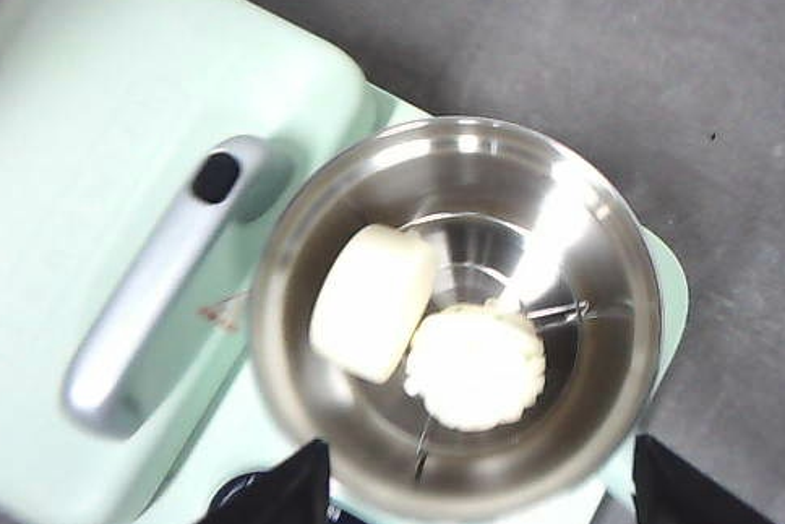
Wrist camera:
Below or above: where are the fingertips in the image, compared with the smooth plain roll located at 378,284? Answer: In the image, the fingertips are below the smooth plain roll located at 378,284.
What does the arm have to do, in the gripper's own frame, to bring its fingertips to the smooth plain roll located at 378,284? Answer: In the gripper's own frame, the offset from the fingertips to the smooth plain roll located at 378,284 is 4.0 centimetres left, 3.1 centimetres down and 16.3 centimetres forward.
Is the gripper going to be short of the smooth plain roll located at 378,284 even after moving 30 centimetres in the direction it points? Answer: Nope
